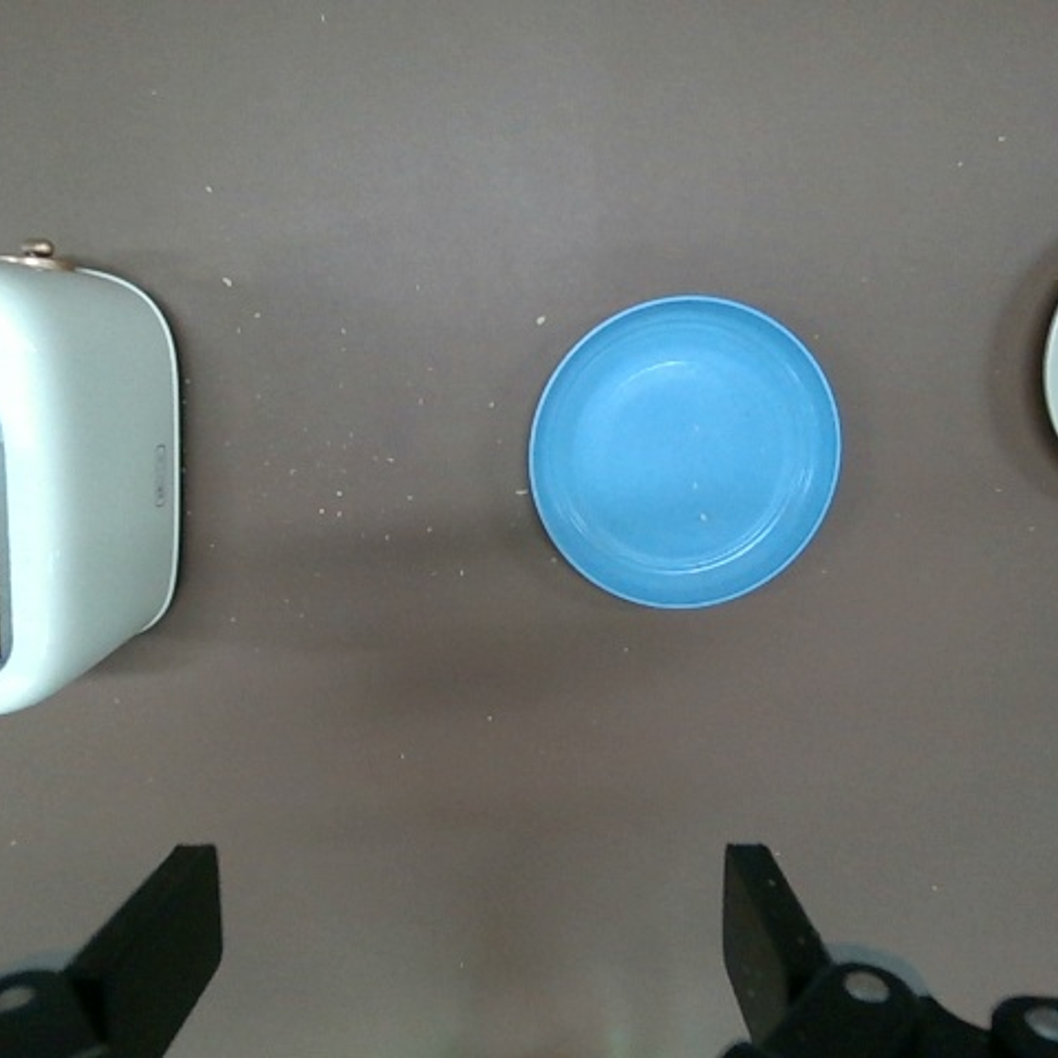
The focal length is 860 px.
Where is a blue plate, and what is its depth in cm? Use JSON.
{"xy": [686, 428], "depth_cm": 55.4}
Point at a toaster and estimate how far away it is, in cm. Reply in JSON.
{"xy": [29, 347], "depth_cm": 38.5}
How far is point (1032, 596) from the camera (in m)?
0.593
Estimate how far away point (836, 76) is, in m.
0.515
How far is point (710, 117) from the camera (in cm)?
51.8
